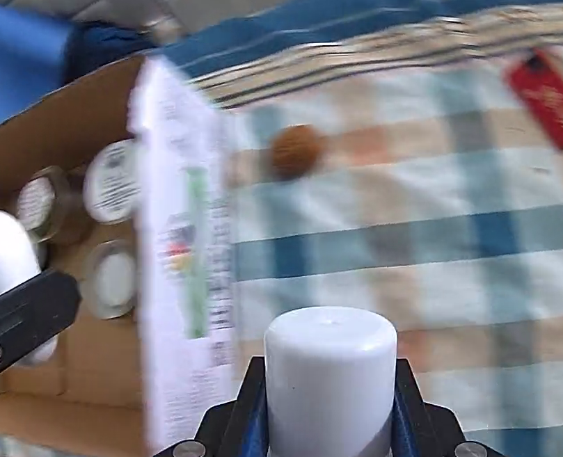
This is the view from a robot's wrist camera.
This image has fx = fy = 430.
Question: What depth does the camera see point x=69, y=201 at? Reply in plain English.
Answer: The estimated depth of point x=69, y=201 from the camera is 13.8 inches.

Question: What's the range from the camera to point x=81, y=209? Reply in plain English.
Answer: Relative to the camera, point x=81, y=209 sits at a depth of 14.4 inches.

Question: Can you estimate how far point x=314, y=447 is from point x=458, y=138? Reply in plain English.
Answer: The Euclidean distance from point x=458, y=138 to point x=314, y=447 measures 9.4 inches.

